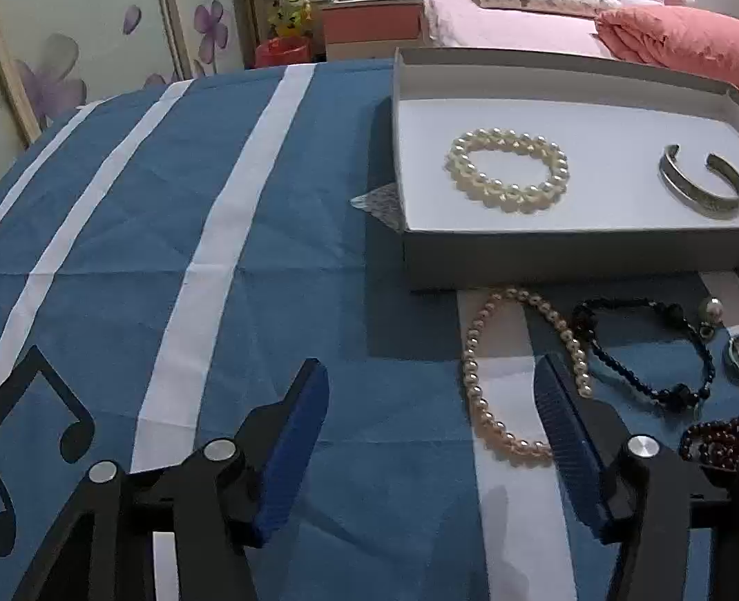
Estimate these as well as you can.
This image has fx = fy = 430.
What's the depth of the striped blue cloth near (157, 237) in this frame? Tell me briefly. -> It's 217mm away.
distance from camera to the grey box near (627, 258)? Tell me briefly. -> Looks like 156mm.
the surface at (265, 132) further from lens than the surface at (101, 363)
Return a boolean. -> true
